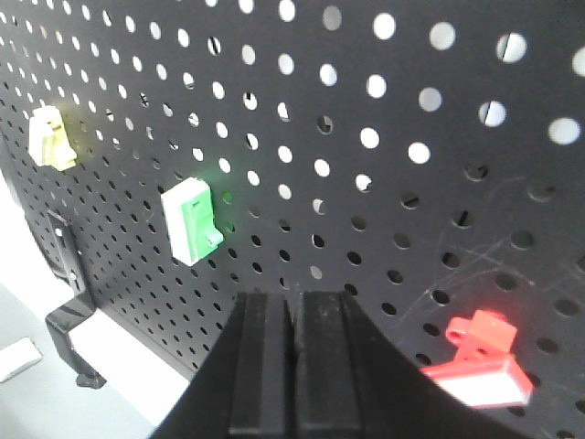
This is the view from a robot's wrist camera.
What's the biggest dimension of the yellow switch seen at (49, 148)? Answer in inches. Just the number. 1.5
